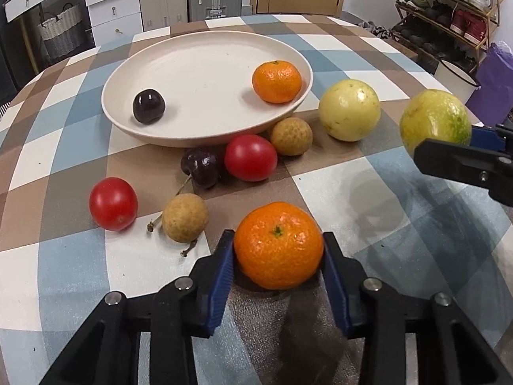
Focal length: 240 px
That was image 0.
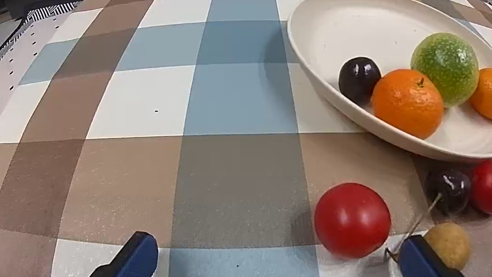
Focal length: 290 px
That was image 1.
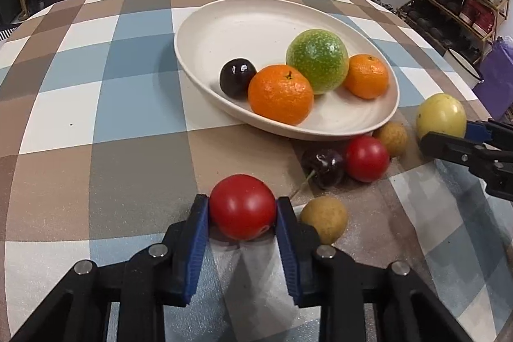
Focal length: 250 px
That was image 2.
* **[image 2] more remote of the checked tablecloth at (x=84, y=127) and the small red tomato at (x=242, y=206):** checked tablecloth
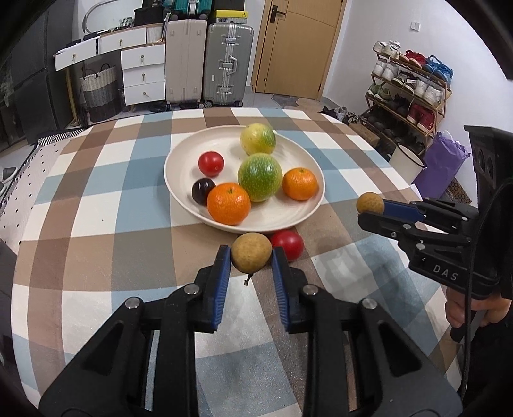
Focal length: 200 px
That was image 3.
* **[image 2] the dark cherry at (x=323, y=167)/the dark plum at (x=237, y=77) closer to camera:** dark cherry
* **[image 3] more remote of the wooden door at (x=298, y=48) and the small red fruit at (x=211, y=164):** wooden door
